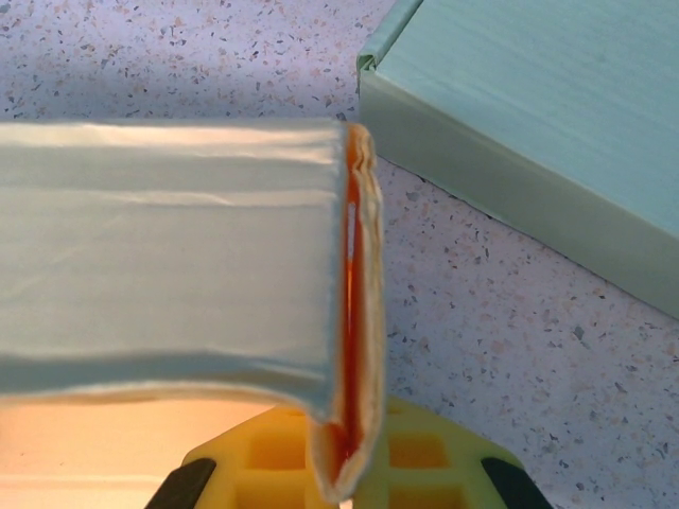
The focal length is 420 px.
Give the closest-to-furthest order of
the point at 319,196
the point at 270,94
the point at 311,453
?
1. the point at 311,453
2. the point at 319,196
3. the point at 270,94

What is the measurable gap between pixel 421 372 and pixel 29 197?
120 mm

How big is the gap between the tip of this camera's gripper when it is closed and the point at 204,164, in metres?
0.065

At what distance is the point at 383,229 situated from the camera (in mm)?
146

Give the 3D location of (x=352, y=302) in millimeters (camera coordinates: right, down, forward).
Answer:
(2, 9, 87)

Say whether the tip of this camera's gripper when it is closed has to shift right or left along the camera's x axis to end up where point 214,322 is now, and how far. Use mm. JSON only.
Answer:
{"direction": "left", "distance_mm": 26}

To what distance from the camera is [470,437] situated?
6.9cm

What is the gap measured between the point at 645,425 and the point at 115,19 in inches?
9.72

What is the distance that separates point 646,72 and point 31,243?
0.157m

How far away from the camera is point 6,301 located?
0.089 metres

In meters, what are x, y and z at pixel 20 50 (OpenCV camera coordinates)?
(-0.133, -0.087, 0.171)

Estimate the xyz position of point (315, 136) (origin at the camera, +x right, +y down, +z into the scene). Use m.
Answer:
(-0.006, -0.028, 0.096)

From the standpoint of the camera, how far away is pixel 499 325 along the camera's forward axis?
139mm

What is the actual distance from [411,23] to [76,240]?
0.102 metres

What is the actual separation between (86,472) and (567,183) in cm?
16.7

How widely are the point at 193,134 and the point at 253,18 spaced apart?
95mm

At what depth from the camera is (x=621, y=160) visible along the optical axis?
104 millimetres

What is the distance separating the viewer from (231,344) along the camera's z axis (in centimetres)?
8.0

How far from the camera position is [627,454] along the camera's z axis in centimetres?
12.9

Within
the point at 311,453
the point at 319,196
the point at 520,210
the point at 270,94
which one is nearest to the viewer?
the point at 311,453

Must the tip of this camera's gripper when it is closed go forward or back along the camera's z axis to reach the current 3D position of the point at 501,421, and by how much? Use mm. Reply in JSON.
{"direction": "forward", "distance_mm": 40}

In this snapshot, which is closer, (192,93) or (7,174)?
(7,174)

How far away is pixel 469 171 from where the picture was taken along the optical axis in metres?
0.126

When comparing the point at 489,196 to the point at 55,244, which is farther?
the point at 489,196

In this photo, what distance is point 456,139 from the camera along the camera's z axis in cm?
11.6

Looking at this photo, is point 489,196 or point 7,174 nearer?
point 7,174

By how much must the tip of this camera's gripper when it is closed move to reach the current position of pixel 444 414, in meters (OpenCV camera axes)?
(0.032, 0.016, 0.042)
